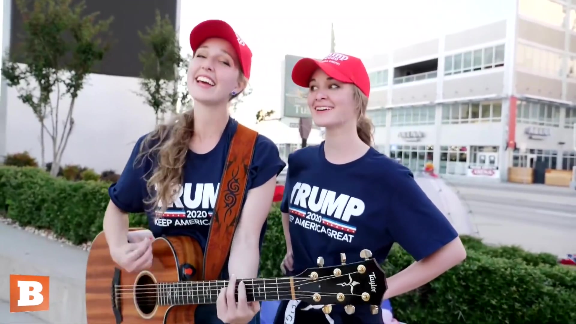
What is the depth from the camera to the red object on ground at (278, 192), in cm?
263.3
